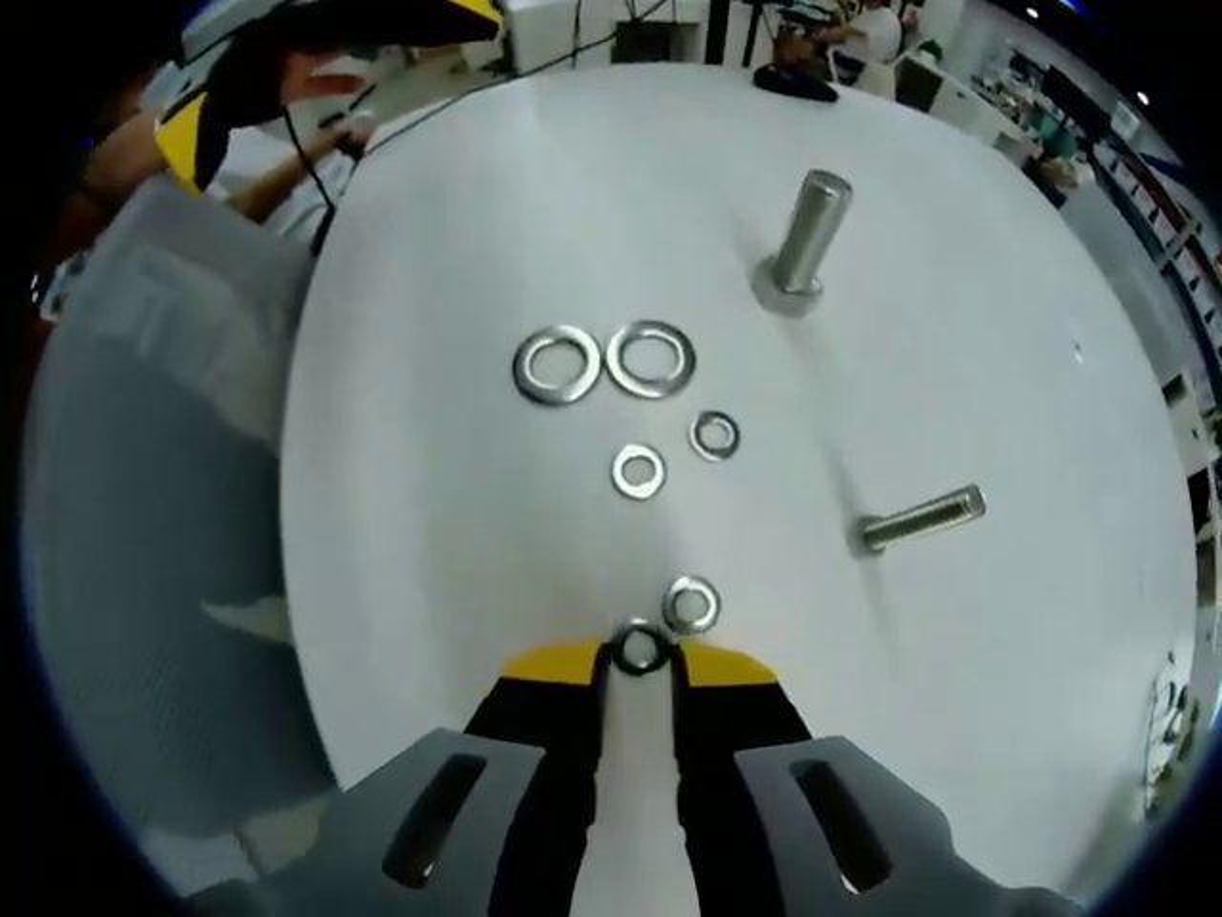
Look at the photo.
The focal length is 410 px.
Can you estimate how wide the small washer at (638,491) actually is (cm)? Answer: Somewhere near 1.8 cm.
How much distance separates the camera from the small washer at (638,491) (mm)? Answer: I'd say 136 mm.
